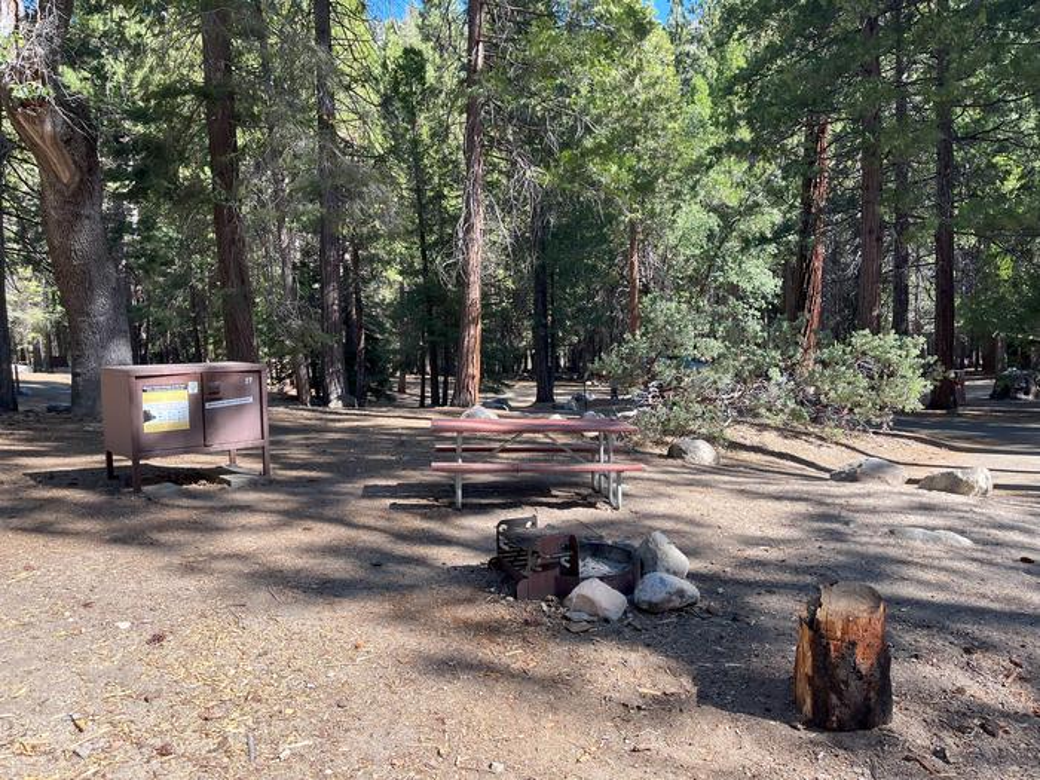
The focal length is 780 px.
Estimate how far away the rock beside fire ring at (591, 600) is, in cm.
456.6
